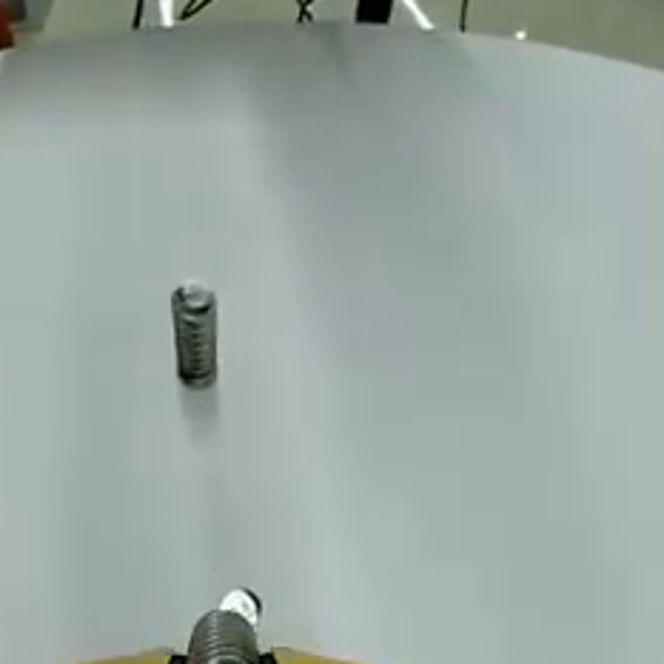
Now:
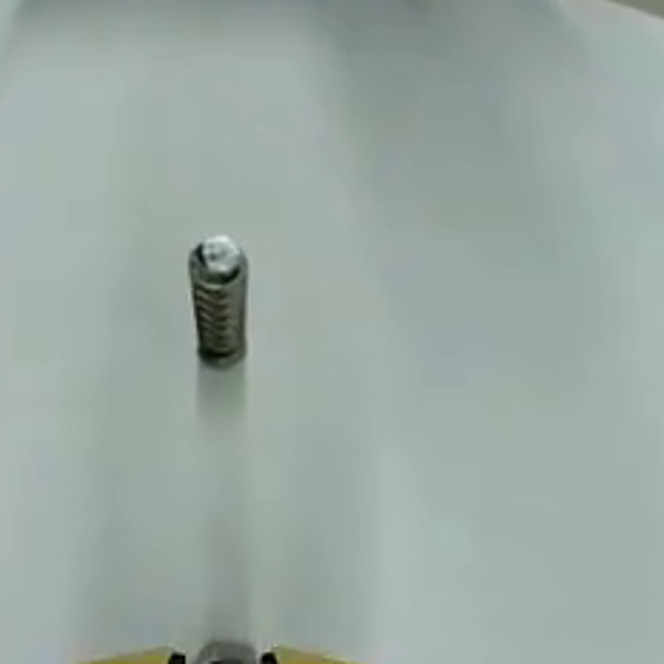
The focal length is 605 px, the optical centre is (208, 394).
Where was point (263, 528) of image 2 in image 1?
[247, 517]
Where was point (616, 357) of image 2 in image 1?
[536, 353]
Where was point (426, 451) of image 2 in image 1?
[376, 444]
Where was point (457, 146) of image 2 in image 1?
[384, 190]
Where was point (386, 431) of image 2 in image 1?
[341, 430]
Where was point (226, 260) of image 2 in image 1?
[200, 298]
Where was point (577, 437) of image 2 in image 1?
[506, 422]
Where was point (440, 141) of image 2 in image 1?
[369, 186]
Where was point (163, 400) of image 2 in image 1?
[153, 420]
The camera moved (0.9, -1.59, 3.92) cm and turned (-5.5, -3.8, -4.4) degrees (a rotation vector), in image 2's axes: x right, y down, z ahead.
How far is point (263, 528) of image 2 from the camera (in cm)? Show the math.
In image 1: (247, 517)
Lens distortion: small
Without the rotation = (247, 517) rotated by (5.5, 3.8, 4.4) degrees = (279, 462)
Shift in y = 462 - 528 = -66 px
Pixels from centre = 462 - 394 = 68 px
Depth = (focal length * move down - pixels from centre * move ahead) / shift = (605 * (-1.59) - 68 * 3.92) / (-66) = (-961.95 - 266.56) / (-66) = -1228.51 / (-66) = 18.6 cm
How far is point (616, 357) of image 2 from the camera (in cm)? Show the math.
In image 1: (536, 353)
Lens distortion: too large to triangulate
Depth ≈ 20.1 cm
